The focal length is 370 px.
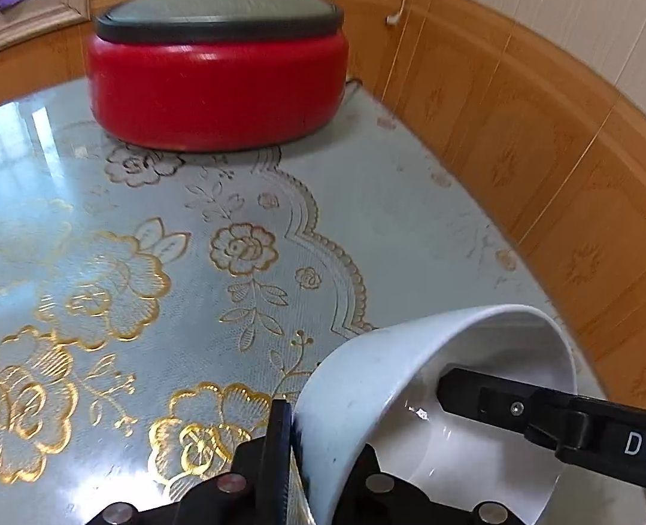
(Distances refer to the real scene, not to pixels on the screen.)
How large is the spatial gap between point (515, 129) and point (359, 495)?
1169 millimetres

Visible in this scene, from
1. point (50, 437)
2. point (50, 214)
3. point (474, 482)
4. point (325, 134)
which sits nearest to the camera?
point (474, 482)

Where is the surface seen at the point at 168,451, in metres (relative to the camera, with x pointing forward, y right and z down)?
(0.181, -0.090, 0.108)

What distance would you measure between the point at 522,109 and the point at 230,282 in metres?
1.050

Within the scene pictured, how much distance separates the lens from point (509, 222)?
108.4 cm

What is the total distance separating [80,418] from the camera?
0.585ft

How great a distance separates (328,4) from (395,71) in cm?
117.4

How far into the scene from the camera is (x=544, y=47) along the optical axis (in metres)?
0.773

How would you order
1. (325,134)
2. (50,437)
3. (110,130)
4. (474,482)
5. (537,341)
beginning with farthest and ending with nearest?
(325,134) → (110,130) → (50,437) → (474,482) → (537,341)

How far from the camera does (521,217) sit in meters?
1.036

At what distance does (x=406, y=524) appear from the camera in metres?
0.058

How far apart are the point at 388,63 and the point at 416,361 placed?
1.562m

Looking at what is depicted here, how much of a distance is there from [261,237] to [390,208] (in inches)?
5.24

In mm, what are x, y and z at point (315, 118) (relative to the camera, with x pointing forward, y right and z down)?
(382, -7, -158)

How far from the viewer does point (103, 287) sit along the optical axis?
0.790 ft

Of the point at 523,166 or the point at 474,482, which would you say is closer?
the point at 474,482

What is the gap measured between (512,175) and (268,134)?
0.948 metres

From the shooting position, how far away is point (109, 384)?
198 mm

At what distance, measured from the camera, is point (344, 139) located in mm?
425

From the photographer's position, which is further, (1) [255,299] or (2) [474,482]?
(1) [255,299]

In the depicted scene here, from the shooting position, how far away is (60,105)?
409mm

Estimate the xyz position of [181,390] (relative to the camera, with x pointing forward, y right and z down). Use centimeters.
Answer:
(20.7, -8.8, 7.8)

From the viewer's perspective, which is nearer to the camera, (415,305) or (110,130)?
(415,305)
